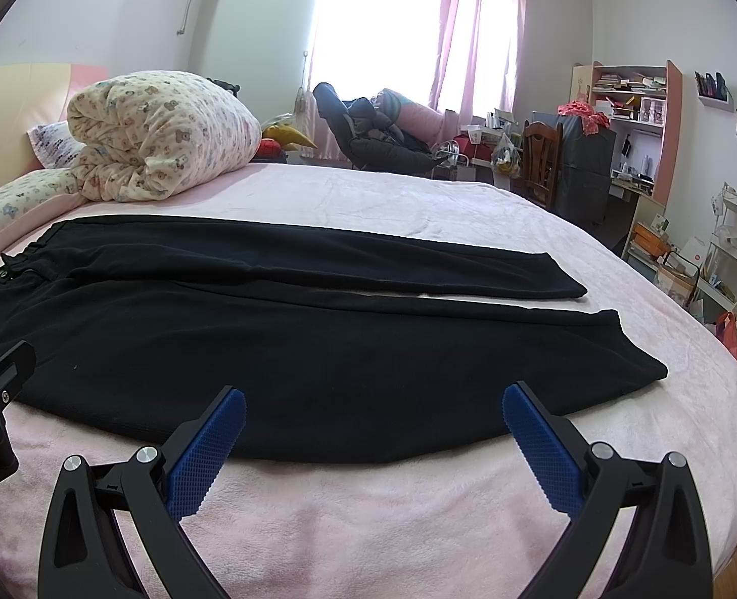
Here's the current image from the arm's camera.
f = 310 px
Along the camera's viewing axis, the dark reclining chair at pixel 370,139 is 1.498 meters out.
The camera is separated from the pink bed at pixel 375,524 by 0.122 meters.
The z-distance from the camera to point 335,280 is 0.325 meters.
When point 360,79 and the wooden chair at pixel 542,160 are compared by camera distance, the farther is point 360,79.
